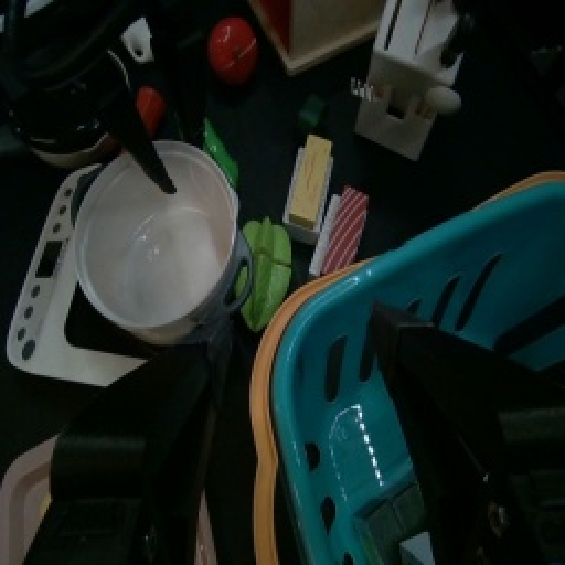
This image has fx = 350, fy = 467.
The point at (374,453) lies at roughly 27cm from the camera.
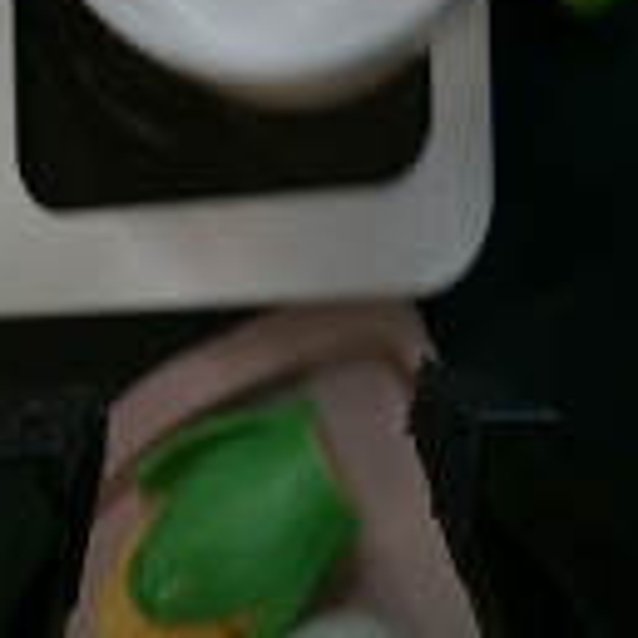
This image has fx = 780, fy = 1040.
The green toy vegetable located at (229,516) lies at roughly 19cm from the camera.
